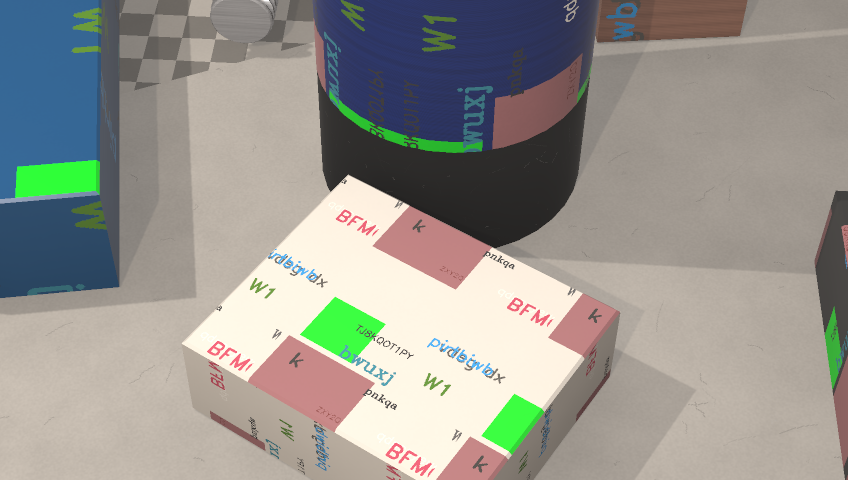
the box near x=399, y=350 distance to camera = 37 cm
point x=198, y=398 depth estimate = 39 cm
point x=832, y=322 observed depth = 41 cm
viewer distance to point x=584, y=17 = 39 cm
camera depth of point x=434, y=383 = 37 cm
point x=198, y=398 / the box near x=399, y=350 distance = 6 cm
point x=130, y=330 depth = 41 cm
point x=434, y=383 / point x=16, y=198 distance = 12 cm
